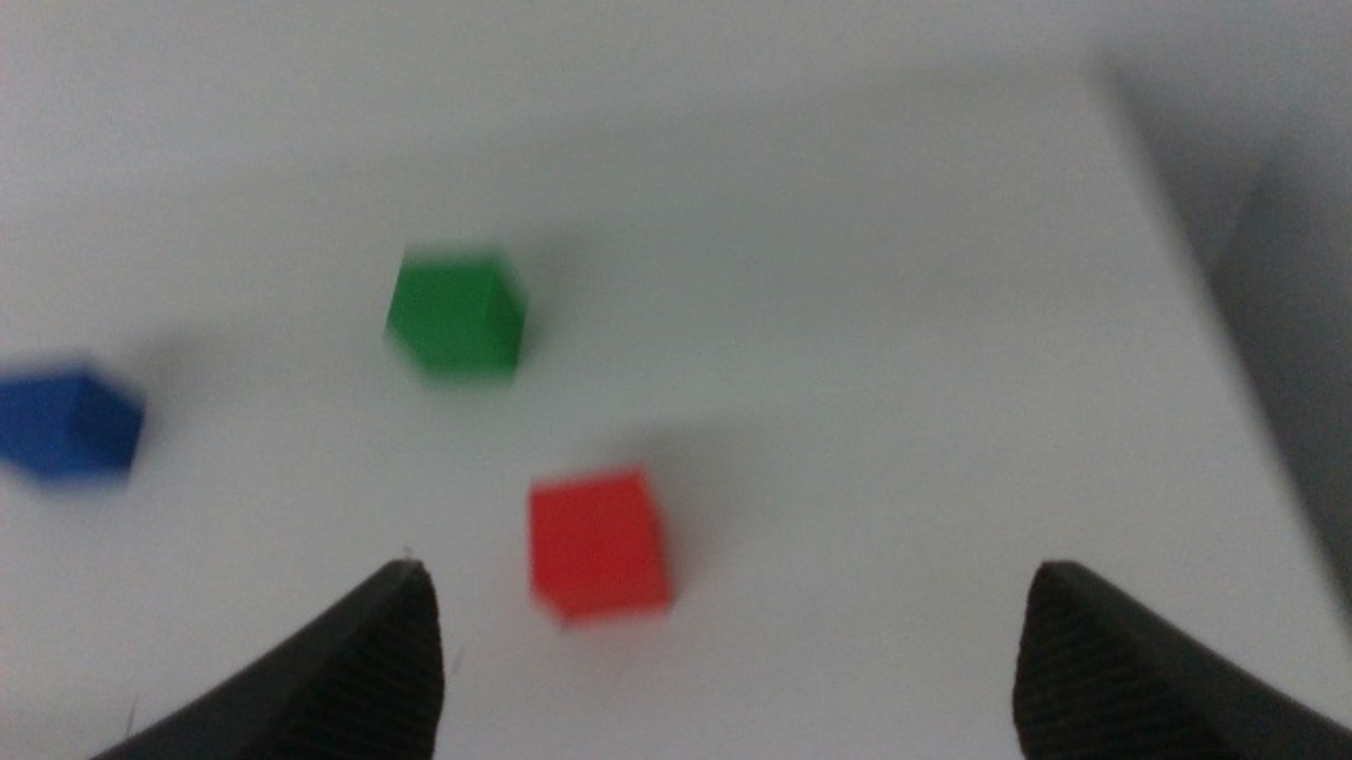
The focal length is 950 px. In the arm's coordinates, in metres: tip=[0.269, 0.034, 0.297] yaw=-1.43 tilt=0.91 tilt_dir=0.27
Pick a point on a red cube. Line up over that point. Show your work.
Red cube: at (598, 566)
Where the gripper would land: below the picture
Error right in the picture ≈ -0.078 m
Error up in the picture ≈ 0.100 m
Picture right, in the arm's axes = (cos(yaw), sin(yaw)) = (cos(-1.43), sin(-1.43)) = (0.140, -0.990)
Picture up, in the arm's axes = (-sin(yaw), cos(yaw)) = (0.990, 0.140)
Move = error right × picture right + error up × picture up = -0.078 × (0.140, -0.990) + 0.100 × (0.990, 0.140) = (0.088, 0.091) m
Goal = tip + move = (0.269, 0.034) + (0.088, 0.091) = (0.357, 0.125) m
Length of the move = √(0.088² + 0.091²) = 0.127 m
Lined up already (within 0.02 m)? 0.127 ≥ 0.02, so no
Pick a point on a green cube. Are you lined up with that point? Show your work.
Green cube: at (457, 305)
Where the gripper would land: below the picture
Error right in the picture ≈ -0.155 m
Error up in the picture ≈ 0.236 m
Picture right, in the arm's axes = (cos(yaw), sin(yaw)) = (cos(-1.43), sin(-1.43)) = (0.140, -0.990)
Picture up, in the arm's axes = (-sin(yaw), cos(yaw)) = (0.990, 0.140)
Move = error right × picture right + error up × picture up = -0.155 × (0.140, -0.990) + 0.236 × (0.990, 0.140) = (0.212, 0.186) m
Goal = tip + move = (0.269, 0.034) + (0.212, 0.186) = (0.481, 0.220) m
Length of the move = √(0.212² + 0.186²) = 0.282 m
Lined up (within 0.02 m)? 0.282 ≥ 0.02, so no
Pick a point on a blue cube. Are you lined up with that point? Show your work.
Blue cube: at (72, 419)
Where the gripper would land: below the picture
Error right in the picture ≈ -0.334 m
Error up in the picture ≈ 0.182 m
Picture right, in the arm's axes = (cos(yaw), sin(yaw)) = (cos(-1.43), sin(-1.43)) = (0.140, -0.990)
Picture up, in the arm's axes = (-sin(yaw), cos(yaw)) = (0.990, 0.140)
Move = error right × picture right + error up × picture up = -0.334 × (0.140, -0.990) + 0.182 × (0.990, 0.140) = (0.133, 0.356) m
Goal = tip + move = (0.269, 0.034) + (0.133, 0.356) = (0.402, 0.390) m
Length of the move = √(0.133² + 0.356²) = 0.380 m
Lined up (within 0.02 m)? 0.380 ≥ 0.02, so no
